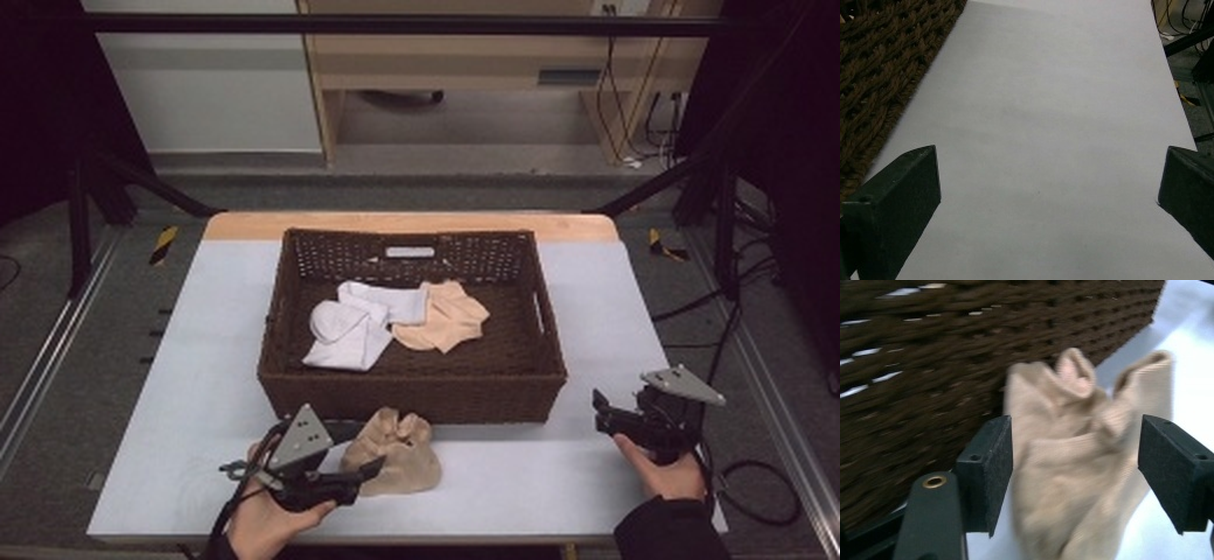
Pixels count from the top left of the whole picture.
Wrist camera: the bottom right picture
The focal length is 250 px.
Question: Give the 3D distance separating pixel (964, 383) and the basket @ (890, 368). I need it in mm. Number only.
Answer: 35

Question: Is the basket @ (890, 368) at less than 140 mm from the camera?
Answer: Yes.

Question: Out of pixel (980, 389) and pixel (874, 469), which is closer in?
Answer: pixel (874, 469)

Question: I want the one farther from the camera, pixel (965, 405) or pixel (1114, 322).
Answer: pixel (1114, 322)

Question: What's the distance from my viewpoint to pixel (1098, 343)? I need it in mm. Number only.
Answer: 210

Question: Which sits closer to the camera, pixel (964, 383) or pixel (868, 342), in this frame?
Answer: pixel (868, 342)

